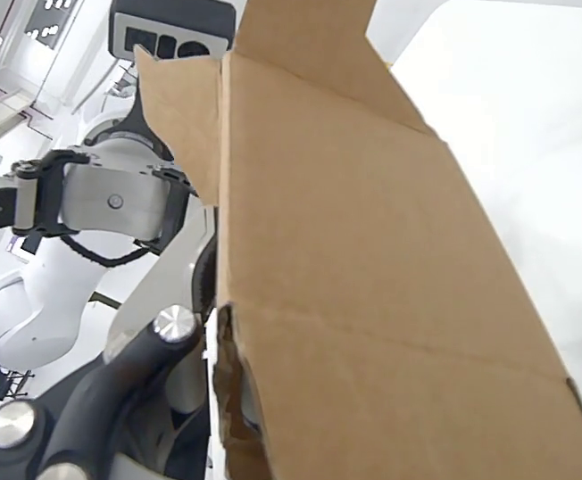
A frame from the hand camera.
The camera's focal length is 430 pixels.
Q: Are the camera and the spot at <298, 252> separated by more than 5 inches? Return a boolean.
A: false
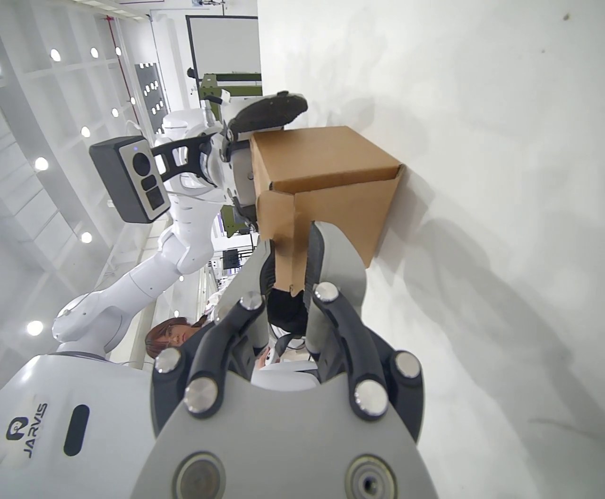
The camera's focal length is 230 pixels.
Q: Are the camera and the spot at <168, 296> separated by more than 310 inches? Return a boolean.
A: false
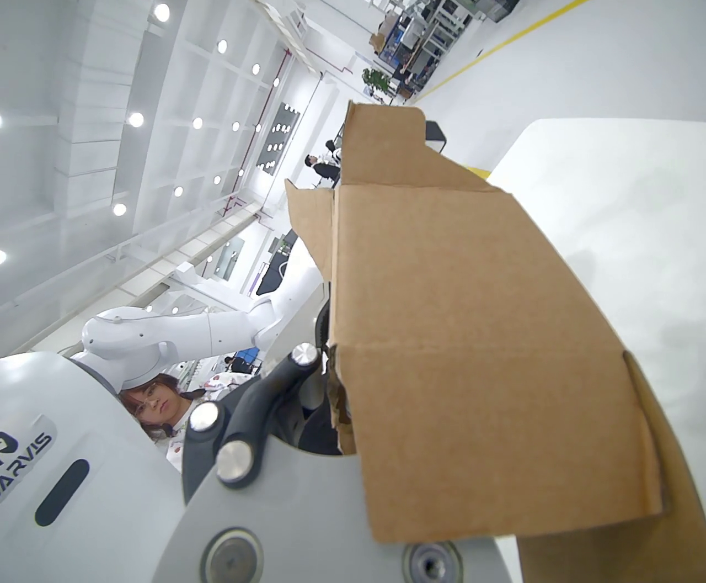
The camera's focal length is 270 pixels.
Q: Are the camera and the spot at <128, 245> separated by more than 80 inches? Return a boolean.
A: true
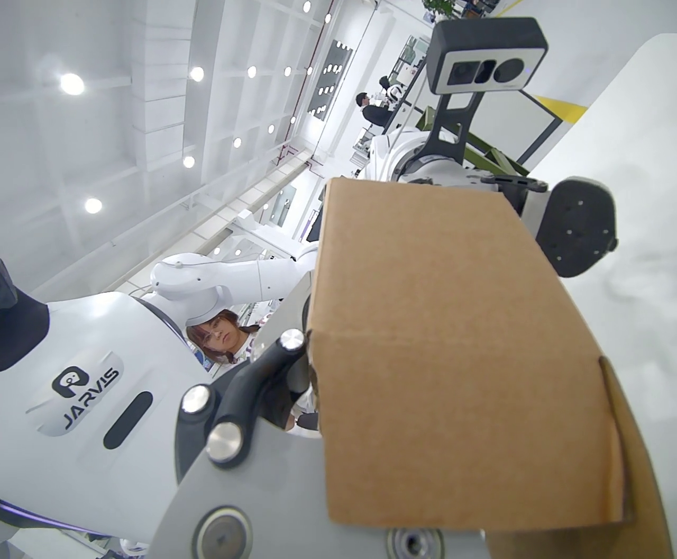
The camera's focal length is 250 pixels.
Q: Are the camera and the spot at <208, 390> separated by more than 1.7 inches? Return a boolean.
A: true
